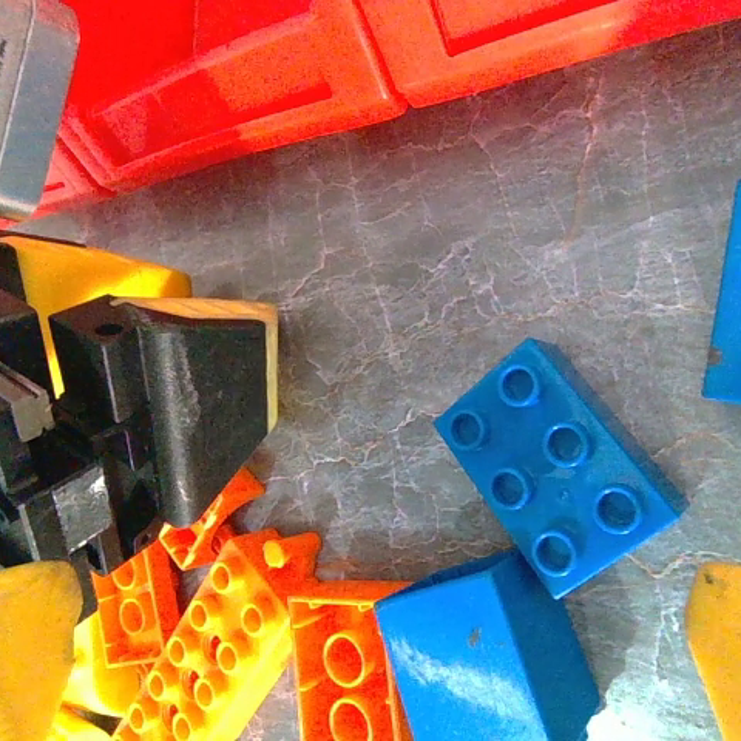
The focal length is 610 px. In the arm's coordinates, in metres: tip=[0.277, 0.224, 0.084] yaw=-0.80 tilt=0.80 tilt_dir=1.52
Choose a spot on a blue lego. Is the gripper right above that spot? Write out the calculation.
Blue lego: at (567, 479)
Where the gripper would land: (506, 544)
Error right in the picture ≈ 0.013 m
Error up in the picture ≈ 0.014 m
Picture right, in the arm's axes = (cos(yaw), sin(yaw)) = (cos(-0.80), sin(-0.80)) = (0.697, -0.717)
Picture up, in the arm's axes = (-sin(yaw), cos(yaw)) = (0.717, 0.697)
Move = error right × picture right + error up × picture up = 0.013 × (0.697, -0.717) + 0.014 × (0.717, 0.697) = (0.019, 0.000) m
New position = tip + move = (0.277, 0.224) + (0.019, 0.000) = (0.296, 0.224) m
Distance to move = √(0.019² + 0.000²) = 0.019 m
Lined up (within 0.02 m)? 0.019 < 0.02, so yes
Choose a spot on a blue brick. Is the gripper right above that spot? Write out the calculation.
Blue brick: at (488, 663)
Where the gripper would land: (506, 544)
Error right in the picture ≈ -0.001 m
Error up in the picture ≈ -0.023 m
Picture right, in the arm's axes = (cos(yaw), sin(yaw)) = (cos(-0.80), sin(-0.80)) = (0.697, -0.717)
Picture up, in the arm's axes = (-sin(yaw), cos(yaw)) = (0.717, 0.697)
Move = error right × picture right + error up × picture up = -0.001 × (0.697, -0.717) + (-0.023) × (0.717, 0.697) = (-0.017, -0.015) m
New position = tip + move = (0.277, 0.224) + (-0.017, -0.015) = (0.260, 0.209) m
Distance to move = √((-0.017)² + (-0.015)²) = 0.023 m
Lined up (within 0.02 m)? 0.023 ≥ 0.02, so no
